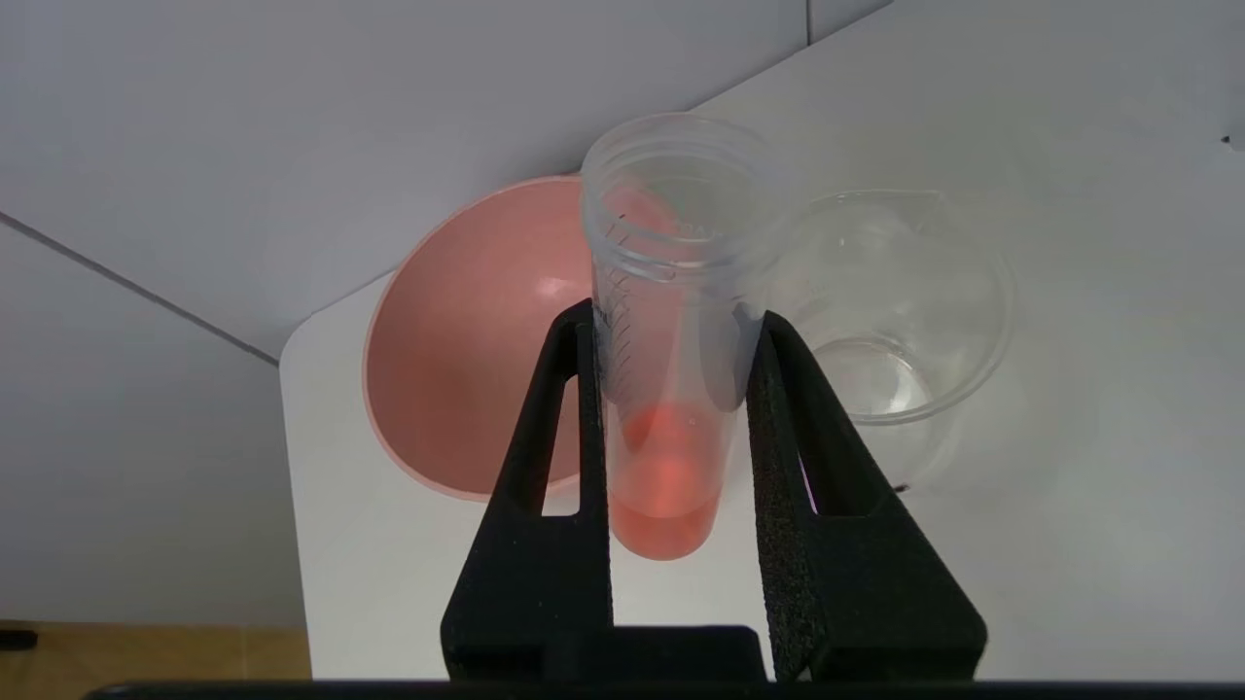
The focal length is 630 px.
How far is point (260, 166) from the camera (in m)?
0.31
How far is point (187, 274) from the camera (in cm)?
33.7
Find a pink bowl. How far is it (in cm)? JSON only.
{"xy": [494, 273], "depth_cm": 32.2}
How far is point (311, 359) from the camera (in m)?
0.39
